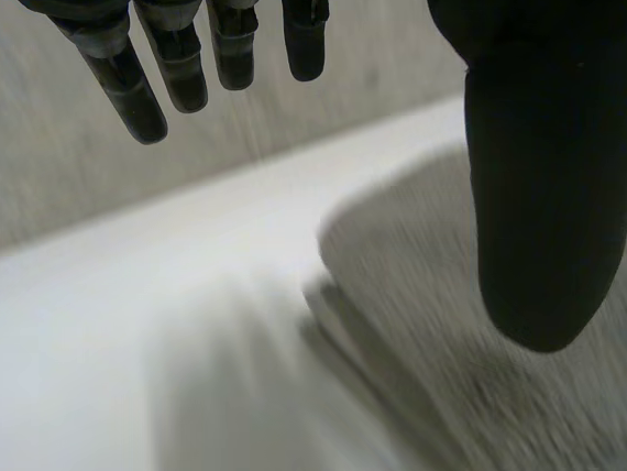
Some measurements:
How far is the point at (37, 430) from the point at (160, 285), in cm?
About 14.2 centimetres.
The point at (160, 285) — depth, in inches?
About 14.4 inches.
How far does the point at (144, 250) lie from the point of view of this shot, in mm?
About 440 millimetres.
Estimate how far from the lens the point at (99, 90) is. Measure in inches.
About 21.2 inches.
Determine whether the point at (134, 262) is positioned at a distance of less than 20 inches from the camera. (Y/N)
Y.
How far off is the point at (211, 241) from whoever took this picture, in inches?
About 16.5 inches.
